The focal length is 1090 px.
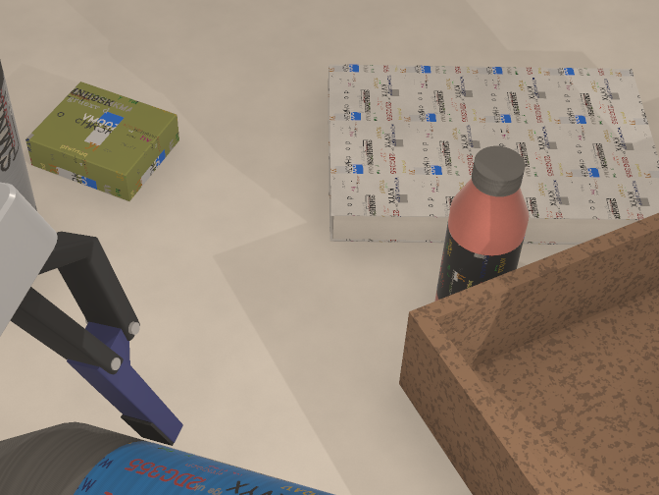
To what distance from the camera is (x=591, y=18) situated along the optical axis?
3.187 feet

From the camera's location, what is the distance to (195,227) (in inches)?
31.12

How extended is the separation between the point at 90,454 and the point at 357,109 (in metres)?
0.482

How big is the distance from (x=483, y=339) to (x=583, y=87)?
10.67 inches

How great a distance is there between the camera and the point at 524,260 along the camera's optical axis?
779mm

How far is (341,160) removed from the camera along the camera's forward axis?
0.801 meters

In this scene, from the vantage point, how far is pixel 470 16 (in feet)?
3.176

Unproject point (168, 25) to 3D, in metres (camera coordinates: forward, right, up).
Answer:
(0.947, -0.140, 0.193)

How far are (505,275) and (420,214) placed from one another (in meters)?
0.114

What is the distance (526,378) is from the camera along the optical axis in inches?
27.88

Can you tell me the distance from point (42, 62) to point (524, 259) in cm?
43.2

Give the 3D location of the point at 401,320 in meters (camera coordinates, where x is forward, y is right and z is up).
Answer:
(0.740, 0.049, -0.049)

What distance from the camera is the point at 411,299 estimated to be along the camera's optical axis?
753 mm

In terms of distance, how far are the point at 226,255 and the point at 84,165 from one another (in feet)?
0.417

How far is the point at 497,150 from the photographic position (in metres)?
0.655

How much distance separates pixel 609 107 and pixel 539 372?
0.248 m

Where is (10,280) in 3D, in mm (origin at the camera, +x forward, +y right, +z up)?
(329, -97, -10)

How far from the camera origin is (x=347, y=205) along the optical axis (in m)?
0.771
